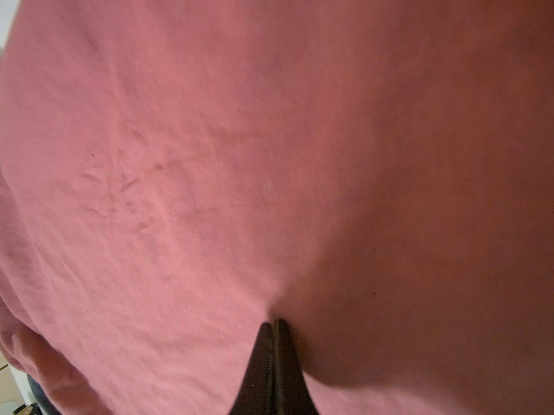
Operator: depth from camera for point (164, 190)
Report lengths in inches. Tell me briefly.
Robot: In this image, the depth of point (164, 190) is roughly 3.8 in.
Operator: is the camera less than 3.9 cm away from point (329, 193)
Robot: nope
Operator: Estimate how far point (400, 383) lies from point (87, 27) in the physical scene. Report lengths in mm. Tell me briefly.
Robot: A string stretched from point (87, 27) to point (400, 383) would measure 165 mm.
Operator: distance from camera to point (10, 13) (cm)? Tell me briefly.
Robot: Looking through the camera, point (10, 13) is about 11.1 cm away.
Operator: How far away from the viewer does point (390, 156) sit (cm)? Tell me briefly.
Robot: The z-distance from the camera to point (390, 156) is 6.3 cm.
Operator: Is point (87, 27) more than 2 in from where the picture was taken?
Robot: yep
